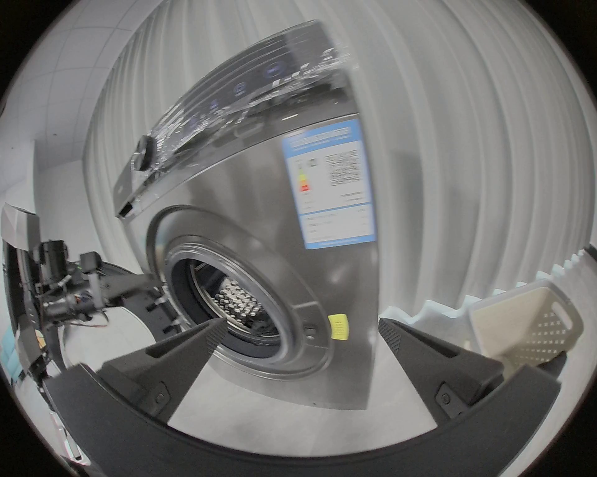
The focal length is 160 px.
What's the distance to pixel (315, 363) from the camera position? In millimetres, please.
258 mm
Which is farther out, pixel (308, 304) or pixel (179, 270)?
pixel (179, 270)
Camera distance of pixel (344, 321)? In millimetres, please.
194 mm
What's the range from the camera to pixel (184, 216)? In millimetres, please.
214 mm
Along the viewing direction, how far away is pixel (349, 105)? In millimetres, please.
109 mm
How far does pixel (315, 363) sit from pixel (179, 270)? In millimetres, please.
352 mm
